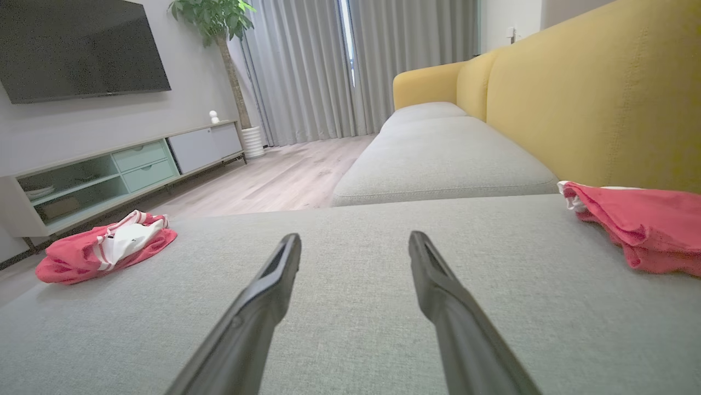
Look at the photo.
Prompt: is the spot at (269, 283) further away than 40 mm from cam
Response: yes

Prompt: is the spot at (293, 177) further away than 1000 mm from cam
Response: yes

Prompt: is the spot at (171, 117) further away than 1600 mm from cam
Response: yes

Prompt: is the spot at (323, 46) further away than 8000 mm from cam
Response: no

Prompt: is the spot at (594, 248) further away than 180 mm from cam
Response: yes

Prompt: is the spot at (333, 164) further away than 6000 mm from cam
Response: no

